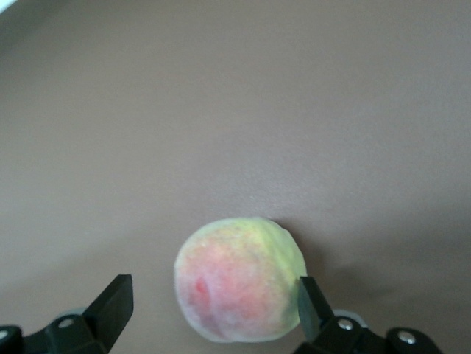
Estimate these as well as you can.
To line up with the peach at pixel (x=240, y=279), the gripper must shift right.
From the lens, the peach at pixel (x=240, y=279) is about 0.145 metres away.
